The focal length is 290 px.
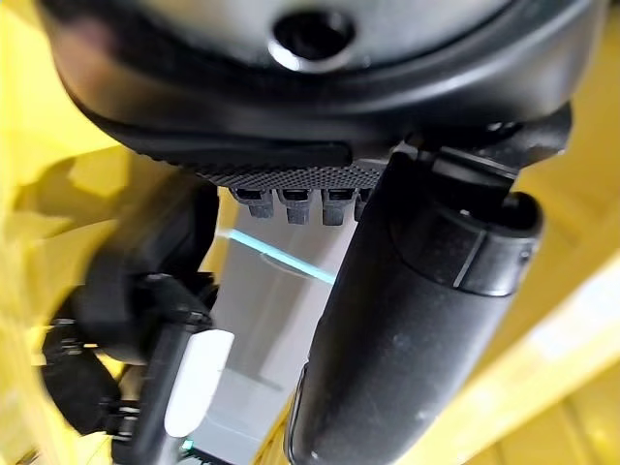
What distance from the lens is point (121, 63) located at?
48 mm

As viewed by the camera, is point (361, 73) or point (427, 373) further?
point (427, 373)

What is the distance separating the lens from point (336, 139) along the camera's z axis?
0.192ft

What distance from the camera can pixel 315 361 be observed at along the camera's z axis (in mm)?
89

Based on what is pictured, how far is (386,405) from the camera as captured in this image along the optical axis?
0.077m

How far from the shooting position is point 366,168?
77mm

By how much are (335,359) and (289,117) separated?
6.2 centimetres

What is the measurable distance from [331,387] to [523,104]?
0.079m

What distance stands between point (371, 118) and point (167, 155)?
0.150 feet

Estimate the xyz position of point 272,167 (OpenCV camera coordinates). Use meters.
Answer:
(-0.015, -0.023, 0.087)

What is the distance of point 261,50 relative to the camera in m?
0.046

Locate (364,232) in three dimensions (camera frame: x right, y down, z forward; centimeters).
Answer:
(1.0, -0.3, 7.3)

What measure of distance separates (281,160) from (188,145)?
20 millimetres

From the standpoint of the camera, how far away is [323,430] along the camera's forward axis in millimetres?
87

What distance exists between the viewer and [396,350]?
7.0cm

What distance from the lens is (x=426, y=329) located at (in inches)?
2.63

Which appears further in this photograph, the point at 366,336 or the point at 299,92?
the point at 366,336

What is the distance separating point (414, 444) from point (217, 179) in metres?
0.101

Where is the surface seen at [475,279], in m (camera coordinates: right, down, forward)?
(0.031, 0.007, 0.061)

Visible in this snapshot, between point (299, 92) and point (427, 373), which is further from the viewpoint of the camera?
point (427, 373)

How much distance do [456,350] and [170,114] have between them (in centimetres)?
7.9
